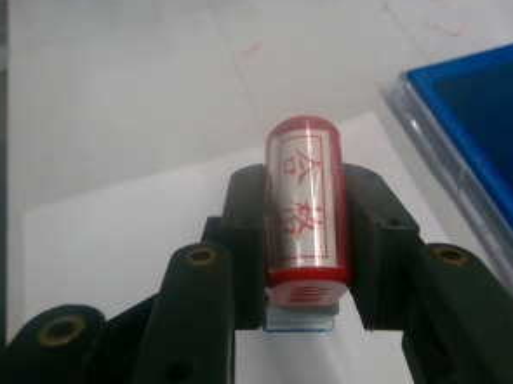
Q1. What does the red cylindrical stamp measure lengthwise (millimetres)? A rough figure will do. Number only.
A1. 43

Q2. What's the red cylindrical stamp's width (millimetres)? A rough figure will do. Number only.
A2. 17

